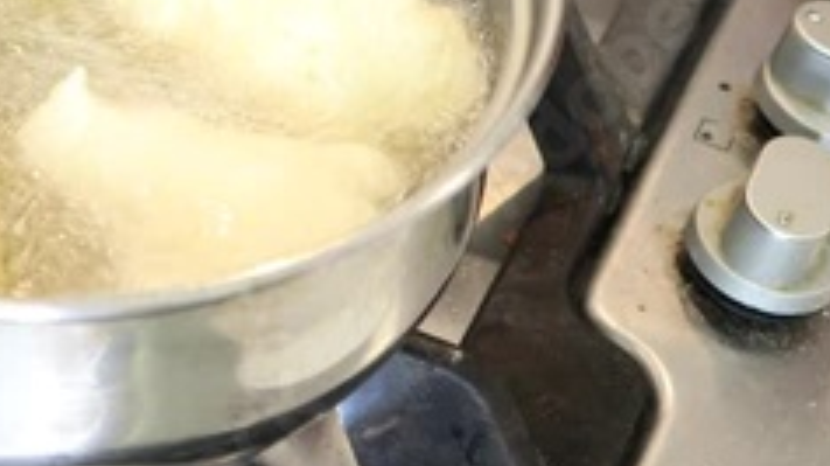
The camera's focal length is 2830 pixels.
Range to the chrome control knob at pixel (775,233)? -> 57.7cm.
If you stretched a string from the chrome control knob at pixel (775,233) straight to pixel (365,96), how long would it be? -> Roughly 9.4cm in a straight line.
closer one? pixel (586,197) / pixel (29,261) -> That's pixel (29,261).
Is pixel (751,78) more than 30cm from where the picture was taken? Reply YES or NO. -> YES.
What's the depth to pixel (365,96)? -> About 55.4cm from the camera.
